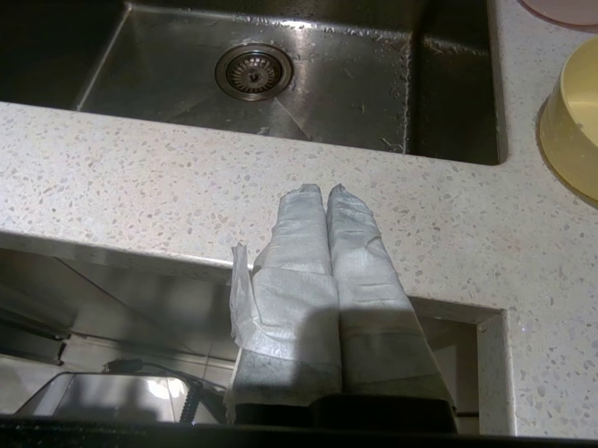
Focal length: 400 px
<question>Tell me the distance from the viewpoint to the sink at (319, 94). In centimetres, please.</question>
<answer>Approximately 58.9 cm.</answer>
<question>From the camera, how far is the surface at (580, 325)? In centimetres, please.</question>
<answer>Approximately 22.3 cm.</answer>
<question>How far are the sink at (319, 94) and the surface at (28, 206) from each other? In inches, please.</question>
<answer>Approximately 17.0 in.</answer>
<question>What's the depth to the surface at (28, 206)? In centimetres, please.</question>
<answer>Approximately 25.7 cm.</answer>
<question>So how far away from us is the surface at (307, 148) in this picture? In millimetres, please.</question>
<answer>Approximately 277 mm.</answer>
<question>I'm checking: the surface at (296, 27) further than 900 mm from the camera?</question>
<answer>No.</answer>
